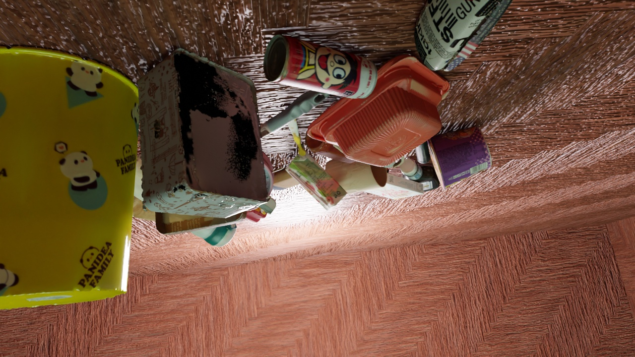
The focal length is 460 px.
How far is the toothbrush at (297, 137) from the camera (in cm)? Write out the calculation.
Opposite edges: (291, 120), (301, 156)
Physical span across the line of sight: about 6.4 cm
Apparent span = sqrt((301 - 291)^2 + (156 - 120)^2) = 37 px
Depth = focal length * physical span / apparent span = 460 * 6.4 / 37 = 79.6 cm
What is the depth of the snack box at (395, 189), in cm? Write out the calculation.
Opposite edges: (364, 191), (423, 193)
Physical span across the line of sight: about 13.5 cm
Apparent span = sqrt((423 - 364)^2 + (193 - 191)^2) = 59 px
Depth = focal length * physical span / apparent span = 460 * 13.5 / 59 = 105.3 cm
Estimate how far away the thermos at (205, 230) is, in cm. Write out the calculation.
Opposite edges: (134, 183), (234, 236)
Physical span across the line of sight: about 20.7 cm
Apparent span = sqrt((234 - 134)^2 + (236 - 183)^2) = 113 px
Depth = focal length * physical span / apparent span = 460 * 20.7 / 113 = 84.3 cm
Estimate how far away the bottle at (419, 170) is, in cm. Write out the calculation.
Opposite edges: (403, 159), (439, 186)
Physical span across the line of sight: about 10.6 cm
Apparent span = sqrt((439 - 403)^2 + (186 - 159)^2) = 45 px
Depth = focal length * physical span / apparent span = 460 * 10.6 / 45 = 108.4 cm
